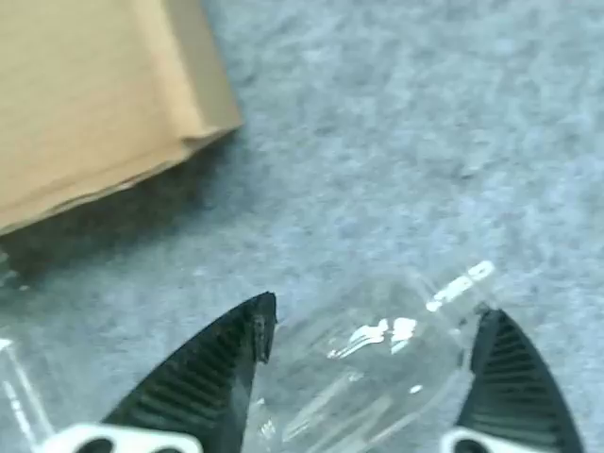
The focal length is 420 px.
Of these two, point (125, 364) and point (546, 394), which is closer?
point (546, 394)

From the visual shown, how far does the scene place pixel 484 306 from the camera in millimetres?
134

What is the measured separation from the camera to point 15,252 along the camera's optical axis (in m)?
0.137

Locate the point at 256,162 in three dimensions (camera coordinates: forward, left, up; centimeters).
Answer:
(12.4, 1.6, 1.9)

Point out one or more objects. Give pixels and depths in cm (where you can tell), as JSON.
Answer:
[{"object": "clear bottle", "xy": [395, 362]}, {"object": "cardboard box", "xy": [94, 104], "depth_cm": 12.0}]

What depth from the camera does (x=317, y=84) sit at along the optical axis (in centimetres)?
11.6

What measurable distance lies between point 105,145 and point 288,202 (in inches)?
2.16

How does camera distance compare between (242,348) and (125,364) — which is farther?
(125,364)

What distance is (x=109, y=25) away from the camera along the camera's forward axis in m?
0.113

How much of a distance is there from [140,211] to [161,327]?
40mm

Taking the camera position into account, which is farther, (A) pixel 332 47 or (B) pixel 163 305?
(B) pixel 163 305

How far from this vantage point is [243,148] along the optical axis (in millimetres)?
123

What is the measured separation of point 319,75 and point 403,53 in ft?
0.074

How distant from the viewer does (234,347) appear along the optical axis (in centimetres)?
10.1

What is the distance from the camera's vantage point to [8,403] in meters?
0.156

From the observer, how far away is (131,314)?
142 mm

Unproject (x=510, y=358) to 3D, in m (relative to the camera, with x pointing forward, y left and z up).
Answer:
(0.097, -0.045, -0.030)

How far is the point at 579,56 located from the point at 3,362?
0.206 metres
